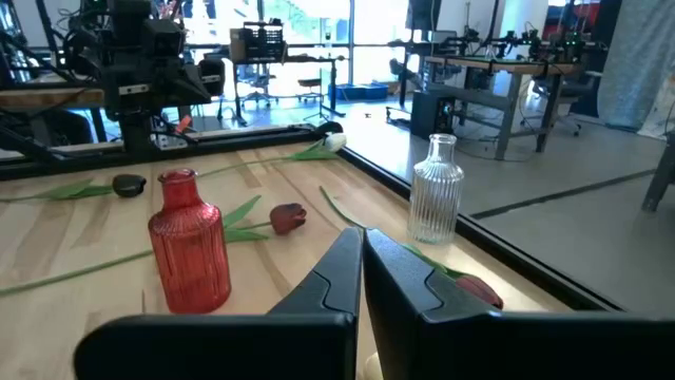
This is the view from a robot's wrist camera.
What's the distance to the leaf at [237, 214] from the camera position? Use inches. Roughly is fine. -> Approximately 17 inches.
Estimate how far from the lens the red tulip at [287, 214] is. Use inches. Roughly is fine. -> Approximately 16 inches.
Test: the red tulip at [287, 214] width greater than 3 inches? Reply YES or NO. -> NO.
